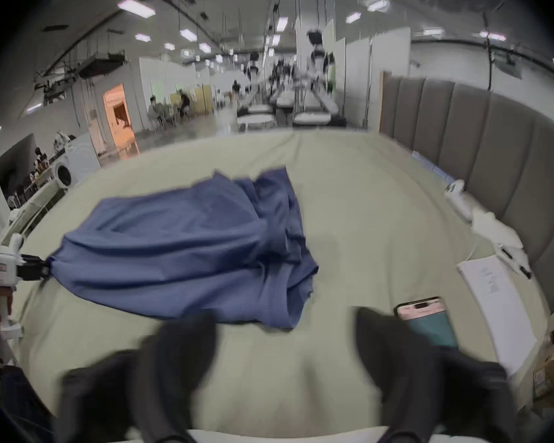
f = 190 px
- does the camera sit more than 90 millimetres from the surface at <304, 364>
- yes
- does the camera sit more than 300 millimetres from the surface at <299, 280>
- no
- does the camera sit more than 920 millimetres from the surface at <152, 172>
- no
